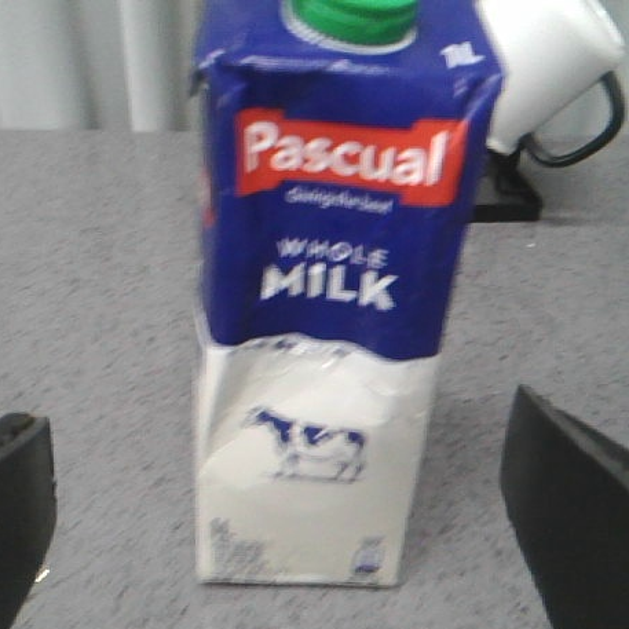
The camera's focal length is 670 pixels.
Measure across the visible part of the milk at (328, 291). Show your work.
Actual size ≈ 6.6 cm
Opposite edges: (203, 291), (449, 292)
Size in the image = √((449 - 203)² + (292 - 291)²) = 246 px
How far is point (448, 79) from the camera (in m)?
0.153
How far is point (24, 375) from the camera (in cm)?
35.1
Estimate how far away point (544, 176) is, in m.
0.548
